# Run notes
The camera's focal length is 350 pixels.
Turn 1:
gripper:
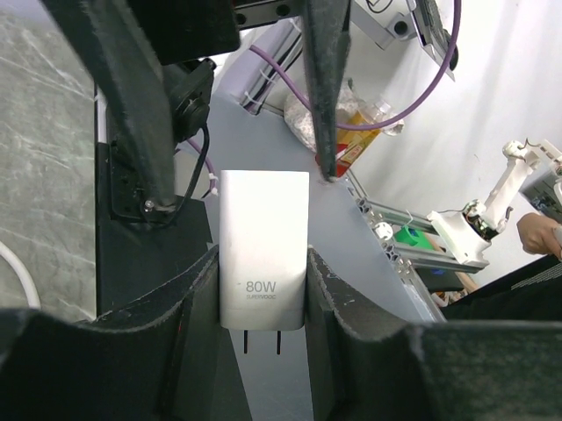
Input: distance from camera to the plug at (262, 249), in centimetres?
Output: Depth: 11.7 cm.
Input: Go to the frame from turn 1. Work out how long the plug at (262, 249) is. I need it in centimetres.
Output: Somewhere around 5.4 cm.
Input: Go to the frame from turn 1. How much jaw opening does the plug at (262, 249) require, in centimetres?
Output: Around 3.0 cm across.
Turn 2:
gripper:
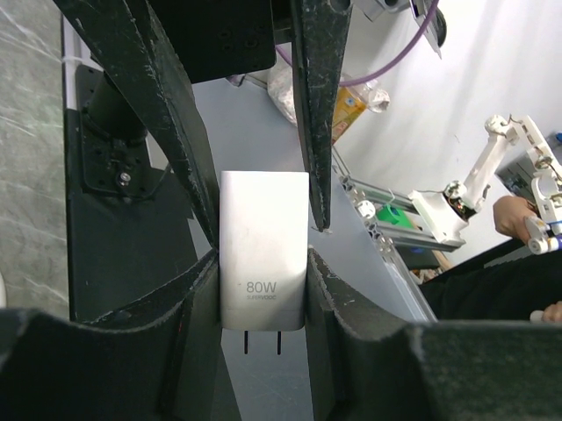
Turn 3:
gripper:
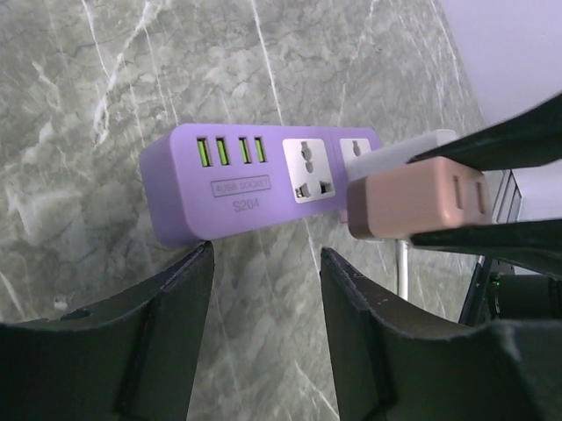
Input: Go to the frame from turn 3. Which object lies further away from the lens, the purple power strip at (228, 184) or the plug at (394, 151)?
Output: It's the plug.
